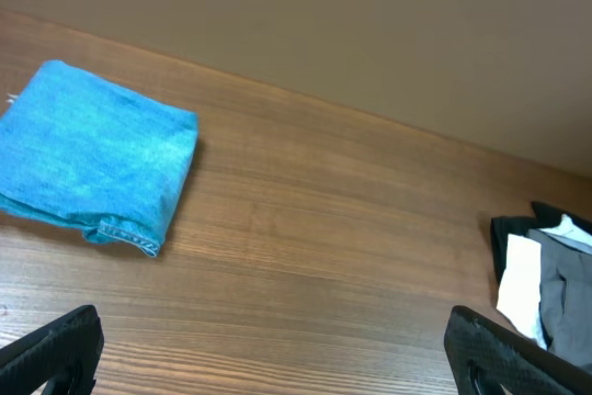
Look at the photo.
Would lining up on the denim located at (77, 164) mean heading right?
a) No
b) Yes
a
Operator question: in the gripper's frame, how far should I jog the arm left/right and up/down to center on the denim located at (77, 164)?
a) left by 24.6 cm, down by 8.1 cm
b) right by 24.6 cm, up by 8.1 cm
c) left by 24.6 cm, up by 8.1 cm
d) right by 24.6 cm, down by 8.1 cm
a
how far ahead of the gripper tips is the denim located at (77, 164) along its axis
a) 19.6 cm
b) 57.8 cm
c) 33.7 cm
c
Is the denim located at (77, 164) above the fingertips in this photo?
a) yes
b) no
a
